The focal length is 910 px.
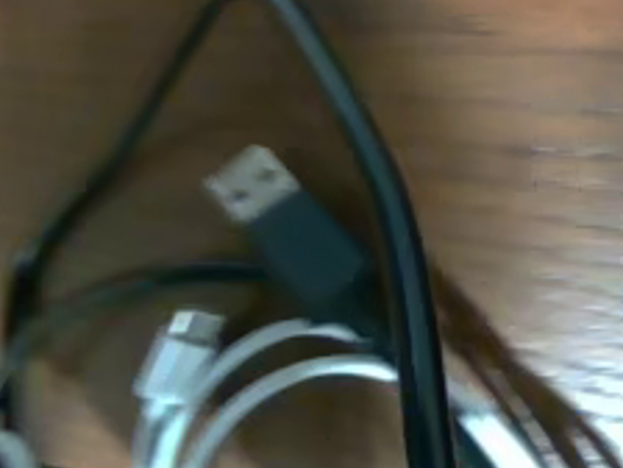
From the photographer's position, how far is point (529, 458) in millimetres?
142

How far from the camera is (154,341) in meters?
0.19

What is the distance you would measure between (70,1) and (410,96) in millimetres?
81

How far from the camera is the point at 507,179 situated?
14.1cm

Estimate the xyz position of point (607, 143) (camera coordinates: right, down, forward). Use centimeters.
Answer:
(4.4, -1.3, 13.1)

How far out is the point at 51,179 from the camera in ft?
0.66

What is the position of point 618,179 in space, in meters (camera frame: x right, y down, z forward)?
(0.046, -0.008, 0.131)

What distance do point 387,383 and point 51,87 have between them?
0.10 meters

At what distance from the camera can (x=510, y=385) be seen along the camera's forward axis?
0.469 feet

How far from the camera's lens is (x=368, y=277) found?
0.15 meters

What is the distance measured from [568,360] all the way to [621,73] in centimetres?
4.4

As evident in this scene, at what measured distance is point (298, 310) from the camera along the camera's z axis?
0.17 meters

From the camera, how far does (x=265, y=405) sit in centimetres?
17.3

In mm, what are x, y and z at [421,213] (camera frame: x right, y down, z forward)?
(19, -3, 150)

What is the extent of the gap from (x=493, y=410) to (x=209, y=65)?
0.269ft

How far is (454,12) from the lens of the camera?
14.5 centimetres
